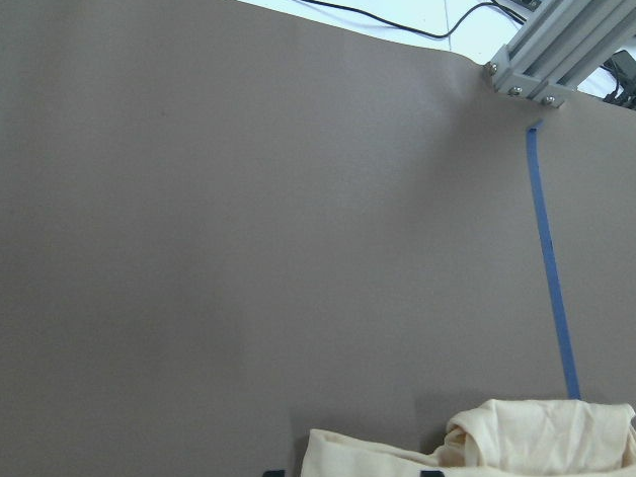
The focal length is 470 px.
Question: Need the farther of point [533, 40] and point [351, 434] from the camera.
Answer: point [533, 40]

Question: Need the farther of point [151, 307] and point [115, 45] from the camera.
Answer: point [115, 45]

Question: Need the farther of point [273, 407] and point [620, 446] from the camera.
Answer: point [620, 446]

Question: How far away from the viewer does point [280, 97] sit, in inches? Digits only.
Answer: 13.0

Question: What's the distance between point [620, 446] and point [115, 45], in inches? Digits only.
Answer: 16.4

